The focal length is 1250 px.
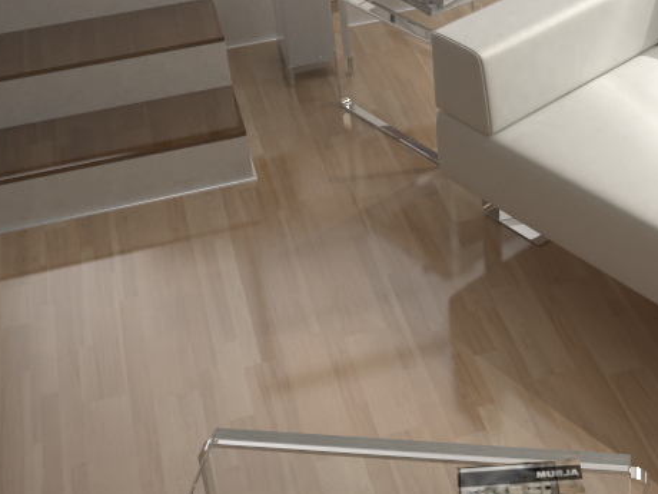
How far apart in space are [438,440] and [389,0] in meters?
1.23

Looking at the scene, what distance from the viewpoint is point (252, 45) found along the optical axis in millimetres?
3954

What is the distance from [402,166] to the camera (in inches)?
131

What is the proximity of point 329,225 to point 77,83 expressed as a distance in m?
0.79

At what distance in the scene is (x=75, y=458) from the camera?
2.65 m

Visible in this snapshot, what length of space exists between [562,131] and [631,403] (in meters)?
0.59

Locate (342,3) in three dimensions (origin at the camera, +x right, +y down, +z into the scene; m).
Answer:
(0.04, -0.70, 3.59)

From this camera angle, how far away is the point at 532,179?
8.71 feet

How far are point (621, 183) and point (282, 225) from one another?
38.5 inches

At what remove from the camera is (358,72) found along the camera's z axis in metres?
3.75

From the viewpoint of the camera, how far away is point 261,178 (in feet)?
11.0

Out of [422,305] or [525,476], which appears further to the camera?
[422,305]

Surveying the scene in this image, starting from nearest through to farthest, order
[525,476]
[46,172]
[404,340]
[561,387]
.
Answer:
[525,476] → [561,387] → [404,340] → [46,172]

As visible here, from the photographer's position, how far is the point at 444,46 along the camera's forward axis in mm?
2700

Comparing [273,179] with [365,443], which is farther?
[273,179]

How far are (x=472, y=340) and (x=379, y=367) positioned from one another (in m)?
0.21

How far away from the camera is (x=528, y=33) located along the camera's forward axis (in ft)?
8.81

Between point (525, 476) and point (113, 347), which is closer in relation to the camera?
point (525, 476)

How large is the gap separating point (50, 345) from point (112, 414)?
0.94 feet

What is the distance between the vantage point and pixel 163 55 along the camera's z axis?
3371mm

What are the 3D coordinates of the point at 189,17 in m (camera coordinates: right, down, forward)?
(-0.39, -0.63, 3.48)

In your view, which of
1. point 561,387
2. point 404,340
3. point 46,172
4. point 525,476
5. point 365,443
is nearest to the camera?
point 525,476

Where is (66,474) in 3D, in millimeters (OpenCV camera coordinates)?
(-505, 435, 2619)
